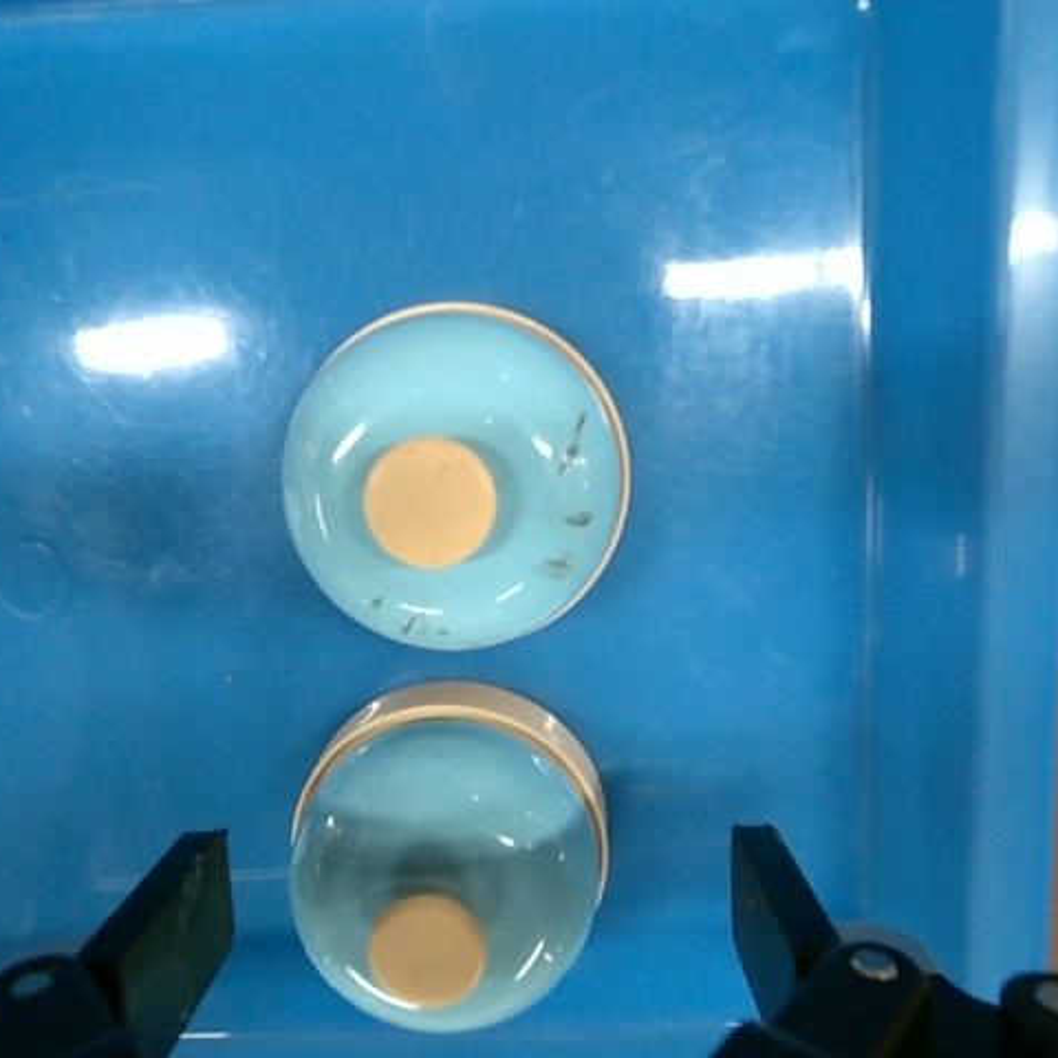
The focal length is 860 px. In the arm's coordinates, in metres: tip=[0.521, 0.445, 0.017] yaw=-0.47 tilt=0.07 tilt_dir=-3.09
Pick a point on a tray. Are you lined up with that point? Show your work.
Tray: pixel (951, 444)
Spot straight below the gripper: (480, 842)
Gap right in the image ≈ 0.084 m
Gap up in the image ≈ 0.076 m
Image right, in the arm's axes = (cos(yaw), sin(yaw)) = (cos(-0.47), sin(-0.47)) = (0.892, -0.453)
Image up, in the arm's axes = (-sin(yaw), cos(yaw)) = (0.453, 0.892)
Move = gap right · image right + gap up · image up = 0.084 · (0.892, -0.453) + 0.076 · (0.453, 0.892) = (0.109, 0.030) m
Target = tip + move = (0.521, 0.445) + (0.109, 0.030) = (0.630, 0.475) m
Distance to move = √(0.109² + 0.030²) = 0.113 m
Lined up (within 0.02 m)? 0.113 ≥ 0.02, so no
